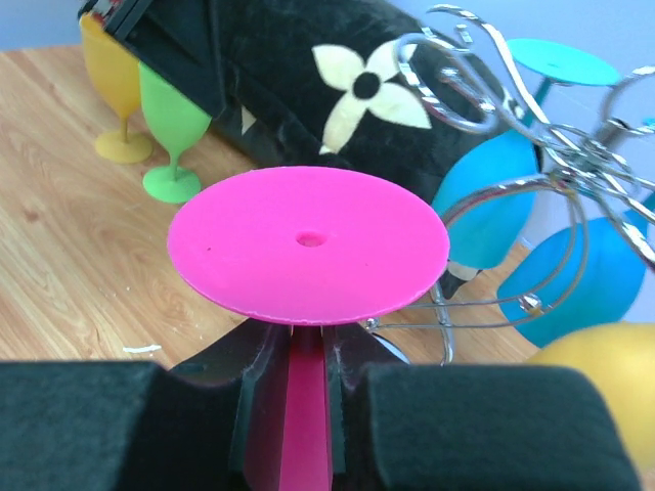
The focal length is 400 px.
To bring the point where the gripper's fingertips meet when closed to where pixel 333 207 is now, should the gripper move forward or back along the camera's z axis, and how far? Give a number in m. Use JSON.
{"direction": "back", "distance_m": 0.028}

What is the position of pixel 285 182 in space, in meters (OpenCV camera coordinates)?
(-0.013, -0.020, 0.130)

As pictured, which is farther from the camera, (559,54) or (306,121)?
(306,121)

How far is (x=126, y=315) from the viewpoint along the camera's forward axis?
40.3 centimetres

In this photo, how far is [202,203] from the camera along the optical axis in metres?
0.115

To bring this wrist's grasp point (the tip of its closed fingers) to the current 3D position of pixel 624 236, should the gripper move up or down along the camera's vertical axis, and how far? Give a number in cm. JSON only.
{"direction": "up", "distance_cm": 2.3}

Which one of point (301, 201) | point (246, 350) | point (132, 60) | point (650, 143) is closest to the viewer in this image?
point (246, 350)

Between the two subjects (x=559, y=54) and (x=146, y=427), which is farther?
(x=559, y=54)

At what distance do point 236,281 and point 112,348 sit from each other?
35.3 cm

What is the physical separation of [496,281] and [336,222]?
0.584 metres

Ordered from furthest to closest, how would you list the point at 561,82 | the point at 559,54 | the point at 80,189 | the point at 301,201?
the point at 80,189
the point at 559,54
the point at 561,82
the point at 301,201

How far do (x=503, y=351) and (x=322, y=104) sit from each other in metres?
0.400

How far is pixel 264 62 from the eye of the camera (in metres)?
0.507

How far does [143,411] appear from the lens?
3.5cm

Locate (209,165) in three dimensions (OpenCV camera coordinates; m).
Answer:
(-0.173, -0.117, 0.596)

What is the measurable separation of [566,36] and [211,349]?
690 millimetres

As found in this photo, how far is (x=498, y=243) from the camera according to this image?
0.334 m

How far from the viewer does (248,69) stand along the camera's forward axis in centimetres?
52.0

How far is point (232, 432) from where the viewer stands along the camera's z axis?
5.5 cm

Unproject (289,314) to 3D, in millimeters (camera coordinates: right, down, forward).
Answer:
(-7, 15, 83)

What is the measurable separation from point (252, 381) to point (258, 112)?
0.493 metres

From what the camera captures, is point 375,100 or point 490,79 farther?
point 490,79

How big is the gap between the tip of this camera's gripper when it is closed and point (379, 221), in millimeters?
48

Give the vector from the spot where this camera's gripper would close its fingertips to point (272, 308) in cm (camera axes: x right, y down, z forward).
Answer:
(-0.5, -0.6, -6.5)

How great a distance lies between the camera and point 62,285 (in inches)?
15.85

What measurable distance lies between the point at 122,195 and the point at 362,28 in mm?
366

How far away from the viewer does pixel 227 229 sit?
10.7 cm
